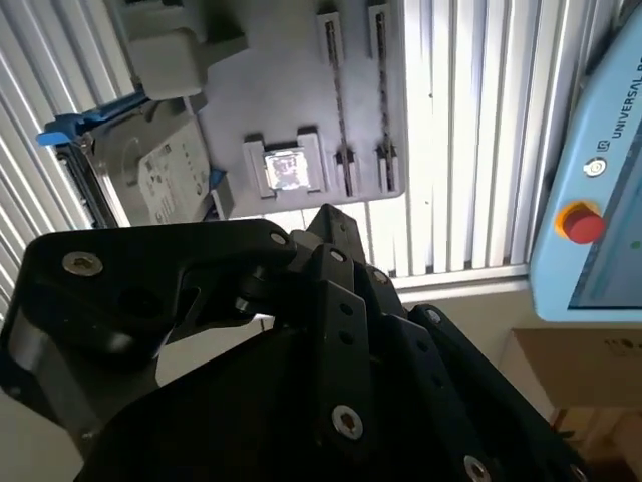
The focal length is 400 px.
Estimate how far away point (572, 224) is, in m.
0.335
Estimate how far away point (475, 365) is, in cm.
9.9
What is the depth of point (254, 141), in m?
0.334
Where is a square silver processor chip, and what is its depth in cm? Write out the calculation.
Pixel: (286, 165)
Edges: (267, 172), (307, 167)
Apparent span = sqrt((307 - 267)^2 + (172 - 167)^2) = 40 px
Physical span ≈ 3.5 cm
Depth = focal length * physical span / apparent span = 400 * 3.5 / 40 = 35.0 cm
